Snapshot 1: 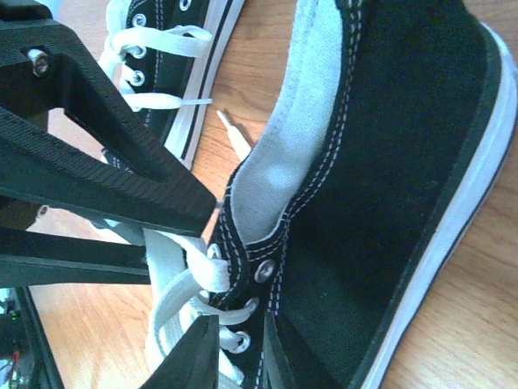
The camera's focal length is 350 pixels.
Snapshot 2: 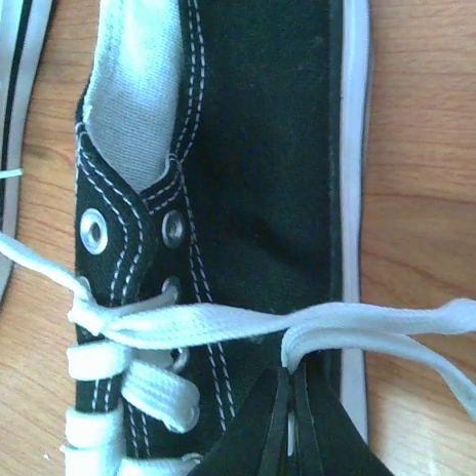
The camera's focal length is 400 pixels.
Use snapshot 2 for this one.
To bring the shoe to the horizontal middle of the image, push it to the right.
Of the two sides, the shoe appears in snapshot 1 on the left.
